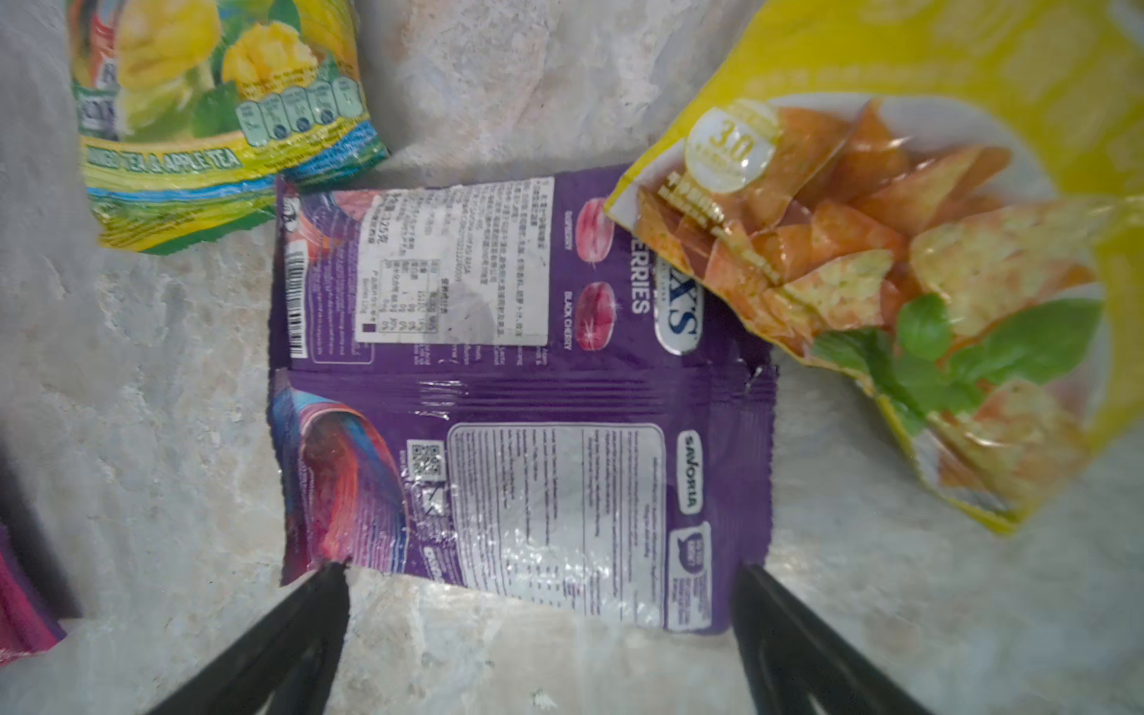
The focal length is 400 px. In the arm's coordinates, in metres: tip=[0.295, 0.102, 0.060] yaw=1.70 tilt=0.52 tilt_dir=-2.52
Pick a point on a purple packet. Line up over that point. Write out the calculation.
Purple packet: at (578, 493)
Spot straight below the gripper: (558, 541)
Error right in the picture ≈ 0.006 m
Error up in the picture ≈ 0.013 m
Picture right, in the arm's axes = (cos(yaw), sin(yaw)) = (cos(1.70), sin(1.70)) = (-0.129, 0.992)
Picture up, in the arm's axes = (-sin(yaw), cos(yaw)) = (-0.992, -0.129)
Move = error right * picture right + error up * picture up = 0.006 * (-0.129, 0.992) + 0.013 * (-0.992, -0.129) = (-0.014, 0.004) m
New position = tip + move = (0.295, 0.102) + (-0.014, 0.004) = (0.281, 0.106) m
Distance to move = sqrt((-0.014)^2 + 0.004^2) = 0.015 m
Lined up already (within 0.02 m)? 0.015 < 0.02, so yes
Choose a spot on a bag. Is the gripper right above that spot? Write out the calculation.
Bag: at (891, 180)
Spot straight below the gripper: (558, 541)
Error right in the picture ≈ 0.080 m
Error up in the picture ≈ 0.087 m
Picture right, in the arm's axes = (cos(yaw), sin(yaw)) = (cos(1.70), sin(1.70)) = (-0.129, 0.992)
Picture up, in the arm's axes = (-sin(yaw), cos(yaw)) = (-0.992, -0.129)
Move = error right * picture right + error up * picture up = 0.080 * (-0.129, 0.992) + 0.087 * (-0.992, -0.129) = (-0.097, 0.068) m
New position = tip + move = (0.295, 0.102) + (-0.097, 0.068) = (0.198, 0.170) m
Distance to move = sqrt((-0.097)^2 + 0.068^2) = 0.118 m
Lined up (within 0.02 m)? 0.118 >= 0.02, so no
